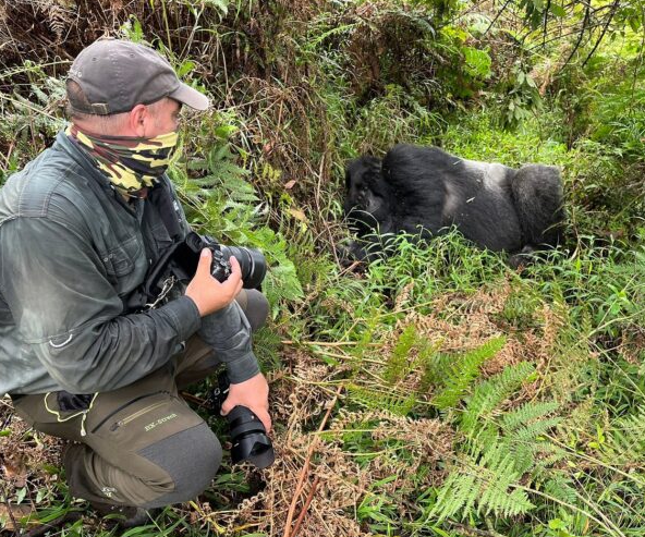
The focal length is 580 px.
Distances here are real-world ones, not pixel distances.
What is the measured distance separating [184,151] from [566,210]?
2.65 meters

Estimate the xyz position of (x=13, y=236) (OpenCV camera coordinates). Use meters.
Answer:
(-0.85, -0.09, 1.60)

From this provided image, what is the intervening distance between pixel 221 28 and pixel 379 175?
1473 millimetres

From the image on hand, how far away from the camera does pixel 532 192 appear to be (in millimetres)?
4269

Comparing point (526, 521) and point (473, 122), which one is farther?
point (473, 122)

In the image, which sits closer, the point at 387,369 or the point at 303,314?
the point at 387,369

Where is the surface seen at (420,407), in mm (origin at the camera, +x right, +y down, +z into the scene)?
(406, 581, 2432)

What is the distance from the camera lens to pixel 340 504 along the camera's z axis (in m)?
2.01

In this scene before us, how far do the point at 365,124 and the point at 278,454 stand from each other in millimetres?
3300

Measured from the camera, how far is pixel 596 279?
126 inches

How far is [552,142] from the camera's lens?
516 centimetres

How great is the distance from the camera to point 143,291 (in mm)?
2016

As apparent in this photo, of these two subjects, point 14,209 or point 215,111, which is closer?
point 14,209

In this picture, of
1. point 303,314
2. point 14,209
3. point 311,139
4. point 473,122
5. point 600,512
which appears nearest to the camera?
point 14,209

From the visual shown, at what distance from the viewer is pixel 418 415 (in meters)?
2.45

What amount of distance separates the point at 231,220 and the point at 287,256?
41 cm

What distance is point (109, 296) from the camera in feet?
5.80

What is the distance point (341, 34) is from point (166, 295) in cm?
361

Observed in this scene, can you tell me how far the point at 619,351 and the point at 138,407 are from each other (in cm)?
217

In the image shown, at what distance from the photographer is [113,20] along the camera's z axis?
313 centimetres

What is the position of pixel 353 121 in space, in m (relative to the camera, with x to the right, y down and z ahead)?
(0.26, -1.23, 4.89)

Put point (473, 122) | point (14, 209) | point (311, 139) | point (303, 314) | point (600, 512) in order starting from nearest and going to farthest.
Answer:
1. point (14, 209)
2. point (600, 512)
3. point (303, 314)
4. point (311, 139)
5. point (473, 122)

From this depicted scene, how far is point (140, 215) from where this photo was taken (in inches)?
79.2
